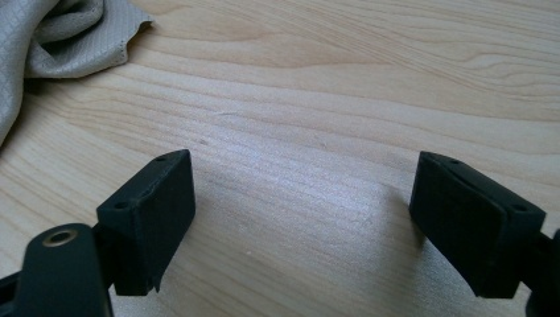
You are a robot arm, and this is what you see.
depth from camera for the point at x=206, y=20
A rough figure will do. 15 centimetres
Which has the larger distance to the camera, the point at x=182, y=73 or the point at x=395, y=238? the point at x=182, y=73
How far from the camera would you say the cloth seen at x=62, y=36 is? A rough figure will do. 13 centimetres
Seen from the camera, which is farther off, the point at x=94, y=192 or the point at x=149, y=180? the point at x=94, y=192
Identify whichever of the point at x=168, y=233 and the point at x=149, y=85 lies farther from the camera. the point at x=149, y=85
